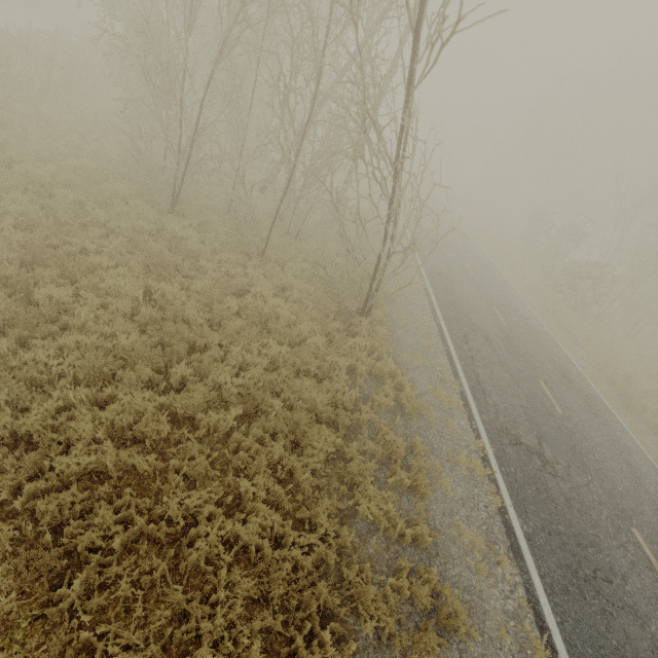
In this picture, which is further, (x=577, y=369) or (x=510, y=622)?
(x=577, y=369)

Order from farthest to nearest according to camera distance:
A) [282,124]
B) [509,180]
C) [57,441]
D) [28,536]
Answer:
[509,180] > [282,124] > [57,441] > [28,536]

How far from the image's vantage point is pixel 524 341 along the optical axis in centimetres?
1421

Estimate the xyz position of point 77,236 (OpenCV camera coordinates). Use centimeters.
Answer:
(-635, -232, 831)

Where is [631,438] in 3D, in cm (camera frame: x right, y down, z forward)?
(1069, 387, 1162)

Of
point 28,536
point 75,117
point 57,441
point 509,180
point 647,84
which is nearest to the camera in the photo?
point 28,536

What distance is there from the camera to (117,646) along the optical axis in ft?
12.5

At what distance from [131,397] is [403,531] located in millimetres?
5217

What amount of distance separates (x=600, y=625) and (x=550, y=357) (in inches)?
406

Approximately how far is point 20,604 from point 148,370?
3.41 m

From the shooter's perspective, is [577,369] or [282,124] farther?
[577,369]

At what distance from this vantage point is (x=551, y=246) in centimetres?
2623

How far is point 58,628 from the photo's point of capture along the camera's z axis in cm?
374

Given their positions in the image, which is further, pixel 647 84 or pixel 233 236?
pixel 647 84

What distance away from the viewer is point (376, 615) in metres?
4.57

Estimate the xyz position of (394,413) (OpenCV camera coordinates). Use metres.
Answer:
(1.62, 2.11, 8.18)

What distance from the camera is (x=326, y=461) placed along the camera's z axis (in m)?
6.64

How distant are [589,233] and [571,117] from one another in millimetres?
19936

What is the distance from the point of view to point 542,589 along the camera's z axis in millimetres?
5992

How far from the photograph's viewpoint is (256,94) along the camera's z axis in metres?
16.7

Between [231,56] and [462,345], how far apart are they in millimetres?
11725

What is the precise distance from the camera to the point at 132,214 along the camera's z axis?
30.8 ft
